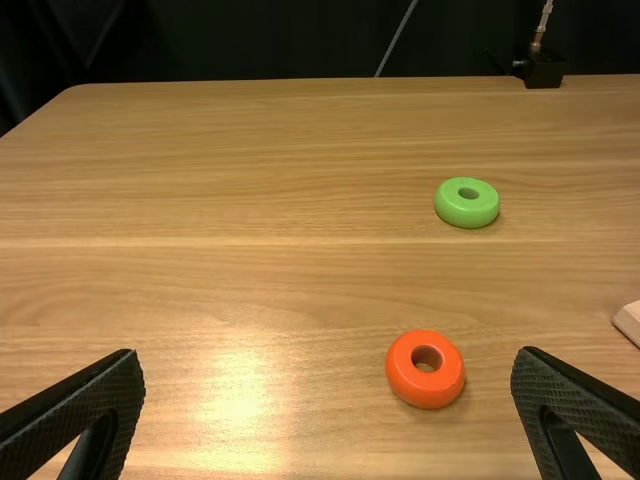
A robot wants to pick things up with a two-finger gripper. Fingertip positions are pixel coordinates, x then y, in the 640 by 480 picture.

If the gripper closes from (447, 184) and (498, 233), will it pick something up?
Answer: Yes

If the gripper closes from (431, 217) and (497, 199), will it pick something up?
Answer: Yes

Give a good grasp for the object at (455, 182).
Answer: [[422, 199], [510, 218]]

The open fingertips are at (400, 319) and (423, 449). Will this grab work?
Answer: Yes

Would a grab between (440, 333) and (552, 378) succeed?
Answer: No

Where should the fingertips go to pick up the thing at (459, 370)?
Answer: [[367, 356], [480, 397]]

